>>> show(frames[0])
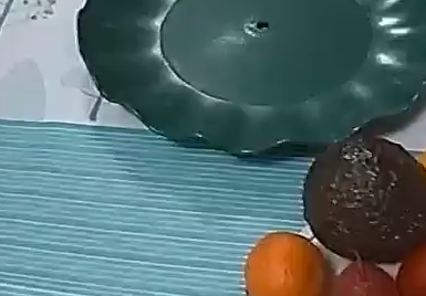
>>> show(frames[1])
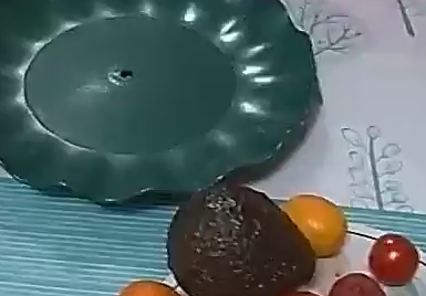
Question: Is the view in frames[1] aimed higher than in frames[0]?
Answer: Yes

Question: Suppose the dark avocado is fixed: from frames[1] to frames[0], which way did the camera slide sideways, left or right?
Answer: Left

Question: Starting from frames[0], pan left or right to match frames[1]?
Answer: Right

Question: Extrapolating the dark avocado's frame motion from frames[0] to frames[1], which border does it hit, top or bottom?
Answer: Bottom

